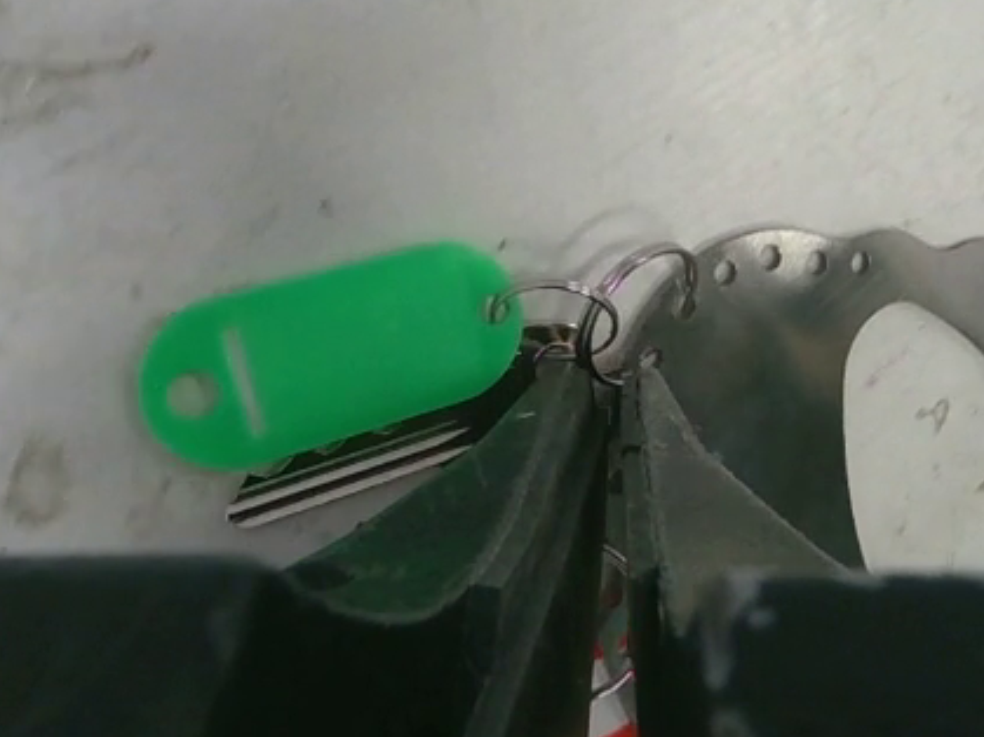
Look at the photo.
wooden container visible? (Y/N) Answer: N
